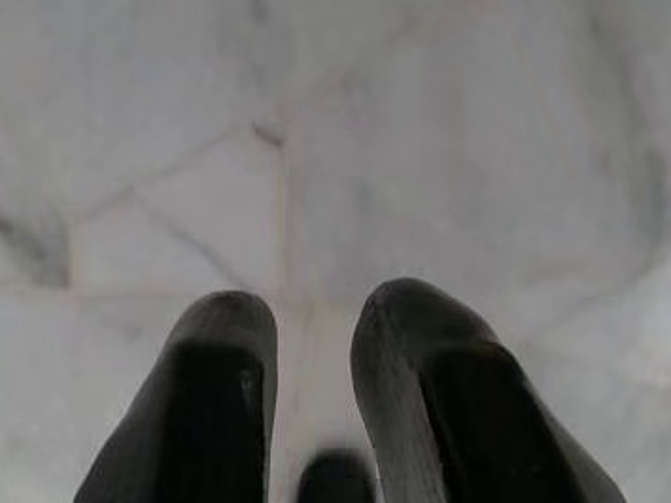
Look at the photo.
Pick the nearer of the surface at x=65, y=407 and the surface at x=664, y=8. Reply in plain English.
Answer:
The surface at x=65, y=407 is nearer the lens.
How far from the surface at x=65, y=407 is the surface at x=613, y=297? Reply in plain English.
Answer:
0.515 metres
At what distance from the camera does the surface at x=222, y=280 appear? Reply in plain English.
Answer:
Maybe 0.703 metres.
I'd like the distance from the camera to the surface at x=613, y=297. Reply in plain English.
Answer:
Around 0.743 metres.
